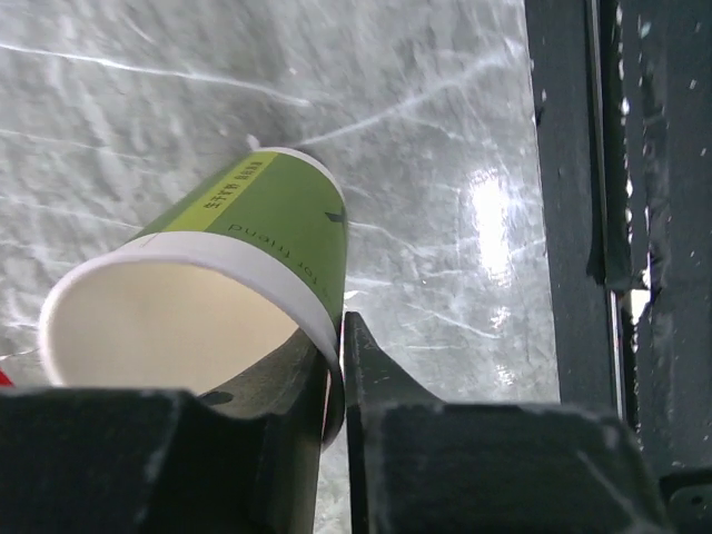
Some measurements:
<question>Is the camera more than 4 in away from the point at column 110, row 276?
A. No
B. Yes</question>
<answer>B</answer>
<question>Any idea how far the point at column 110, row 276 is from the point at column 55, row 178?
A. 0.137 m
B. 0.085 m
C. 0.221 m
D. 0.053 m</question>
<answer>A</answer>
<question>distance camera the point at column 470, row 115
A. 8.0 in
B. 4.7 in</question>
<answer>A</answer>
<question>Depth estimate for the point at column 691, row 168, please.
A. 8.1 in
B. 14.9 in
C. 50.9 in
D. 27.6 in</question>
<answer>A</answer>
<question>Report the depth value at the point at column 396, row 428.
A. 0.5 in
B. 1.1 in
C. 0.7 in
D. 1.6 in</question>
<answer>D</answer>
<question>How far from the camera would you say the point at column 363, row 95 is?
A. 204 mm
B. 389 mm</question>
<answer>A</answer>
